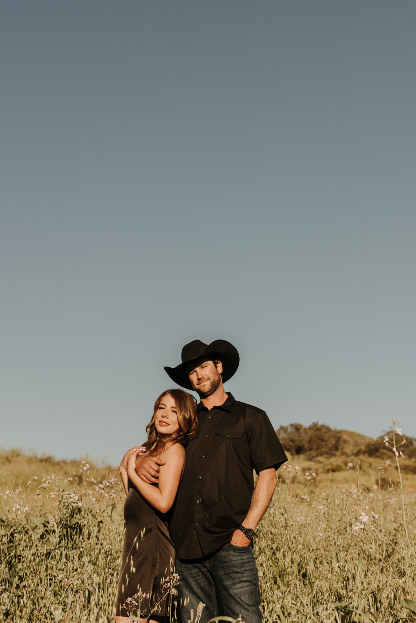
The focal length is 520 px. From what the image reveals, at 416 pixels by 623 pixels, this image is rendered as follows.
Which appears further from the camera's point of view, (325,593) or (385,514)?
(385,514)

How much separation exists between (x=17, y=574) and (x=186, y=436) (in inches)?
97.9

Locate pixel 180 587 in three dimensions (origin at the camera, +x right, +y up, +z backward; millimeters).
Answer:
(-192, -1911, -3835)

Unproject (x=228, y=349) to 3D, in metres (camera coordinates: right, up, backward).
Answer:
(0.17, -0.32, -4.38)

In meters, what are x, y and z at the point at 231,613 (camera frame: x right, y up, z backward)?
(0.16, -1.98, -3.64)

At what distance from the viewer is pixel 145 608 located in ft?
11.7

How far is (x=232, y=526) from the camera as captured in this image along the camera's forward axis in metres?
3.79

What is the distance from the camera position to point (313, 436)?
78.5 feet

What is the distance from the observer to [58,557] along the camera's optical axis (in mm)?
5409

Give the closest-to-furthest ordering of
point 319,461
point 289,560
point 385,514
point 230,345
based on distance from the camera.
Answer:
point 230,345
point 289,560
point 385,514
point 319,461

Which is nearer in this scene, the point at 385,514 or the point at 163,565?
the point at 163,565

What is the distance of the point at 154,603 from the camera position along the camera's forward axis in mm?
3690

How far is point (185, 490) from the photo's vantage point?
3.95 metres

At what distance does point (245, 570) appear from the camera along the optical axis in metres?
3.68

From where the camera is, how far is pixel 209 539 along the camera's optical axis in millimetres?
3747

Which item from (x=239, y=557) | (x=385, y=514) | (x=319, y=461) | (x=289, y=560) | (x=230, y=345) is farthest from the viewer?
(x=319, y=461)

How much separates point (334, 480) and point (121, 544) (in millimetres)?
10526

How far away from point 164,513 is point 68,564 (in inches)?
71.7

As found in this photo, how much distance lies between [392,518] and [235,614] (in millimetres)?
4957

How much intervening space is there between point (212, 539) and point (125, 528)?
60 cm

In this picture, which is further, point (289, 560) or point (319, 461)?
point (319, 461)

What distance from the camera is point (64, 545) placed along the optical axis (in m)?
5.65

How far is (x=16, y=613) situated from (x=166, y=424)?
1838 mm
